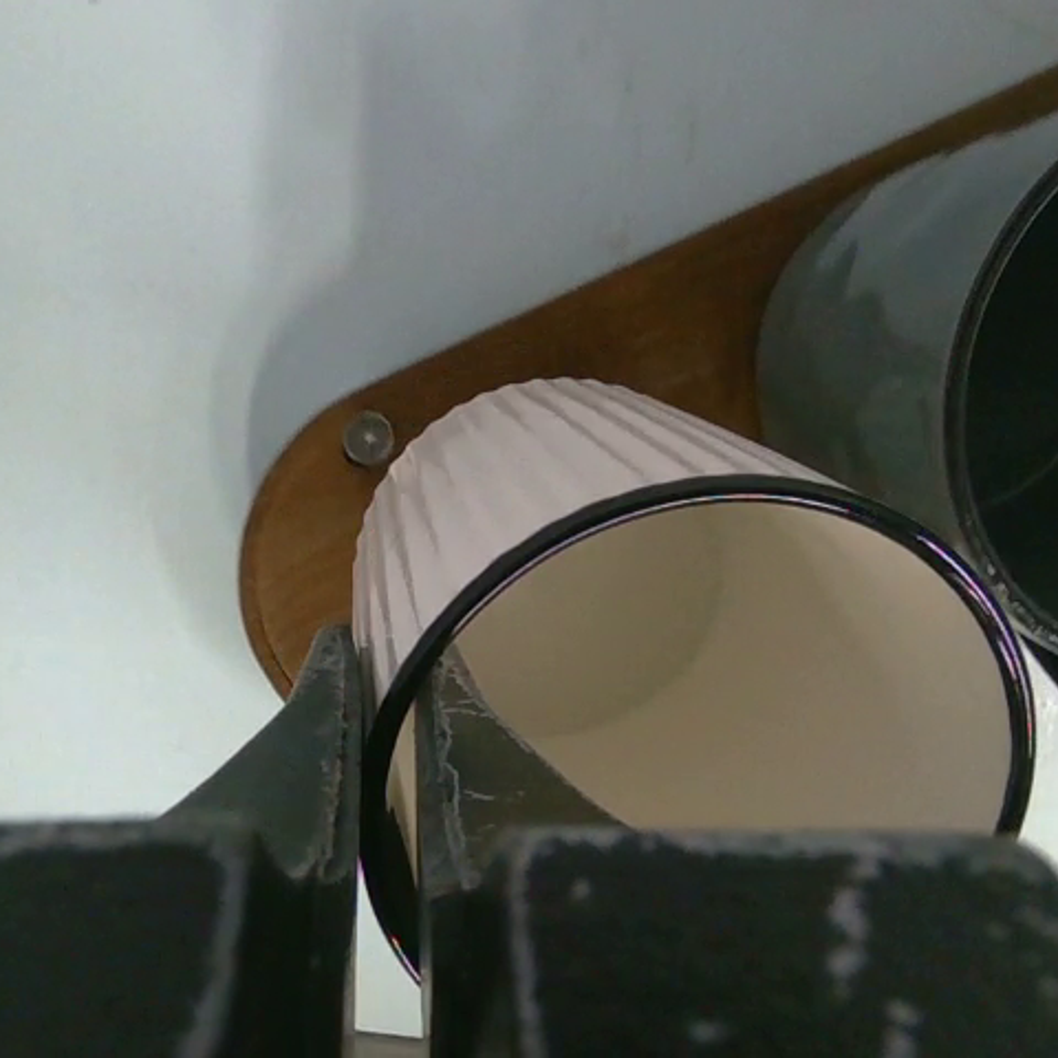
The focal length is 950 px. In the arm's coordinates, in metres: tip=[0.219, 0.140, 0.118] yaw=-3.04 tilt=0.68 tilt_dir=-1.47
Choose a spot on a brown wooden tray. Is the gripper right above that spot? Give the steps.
Brown wooden tray: at (649, 331)
Spot straight below the gripper: (407, 527)
Error right in the image ≈ 0.055 m
Error up in the image ≈ 0.050 m
Image right, in the arm's axes = (cos(yaw), sin(yaw)) = (cos(-3.04), sin(-3.04)) = (-0.995, -0.101)
Image up, in the arm's axes = (-sin(yaw), cos(yaw)) = (0.101, -0.995)
Move = error right * image right + error up * image up = 0.055 * (-0.995, -0.101) + 0.050 * (0.101, -0.995) = (-0.050, -0.055) m
Goal = tip + move = (0.219, 0.140) + (-0.050, -0.055) = (0.169, 0.085) m
Distance to move = sqrt((-0.050)^2 + (-0.055)^2) = 0.074 m
Lined up (within 0.02 m)? 0.074 >= 0.02, so no
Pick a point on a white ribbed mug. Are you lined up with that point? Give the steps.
White ribbed mug: at (726, 633)
Spot straight below the gripper: (407, 527)
Error right in the image ≈ 0.058 m
Error up in the image ≈ -0.004 m
Image right, in the arm's axes = (cos(yaw), sin(yaw)) = (cos(-3.04), sin(-3.04)) = (-0.995, -0.101)
Image up, in the arm's axes = (-sin(yaw), cos(yaw)) = (0.101, -0.995)
Move = error right * image right + error up * image up = 0.058 * (-0.995, -0.101) + (-0.004) * (0.101, -0.995) = (-0.058, -0.002) m
Goal = tip + move = (0.219, 0.140) + (-0.058, -0.002) = (0.161, 0.138) m
Distance to move = sqrt((-0.058)^2 + (-0.002)^2) = 0.058 m
Lined up (within 0.02 m)? 0.058 >= 0.02, so no
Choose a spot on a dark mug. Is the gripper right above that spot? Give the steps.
Dark mug: at (1050, 351)
Spot straight below the gripper: (407, 527)
Error right in the image ≈ 0.148 m
Error up in the image ≈ 0.045 m
Image right, in the arm's axes = (cos(yaw), sin(yaw)) = (cos(-3.04), sin(-3.04)) = (-0.995, -0.101)
Image up, in the arm's axes = (-sin(yaw), cos(yaw)) = (0.101, -0.995)
Move = error right * image right + error up * image up = 0.148 * (-0.995, -0.101) + 0.045 * (0.101, -0.995) = (-0.143, -0.060) m
Goal = tip + move = (0.219, 0.140) + (-0.143, -0.060) = (0.076, 0.080) m
Distance to move = sqrt((-0.143)^2 + (-0.060)^2) = 0.155 m
Lined up (within 0.02 m)? 0.155 >= 0.02, so no
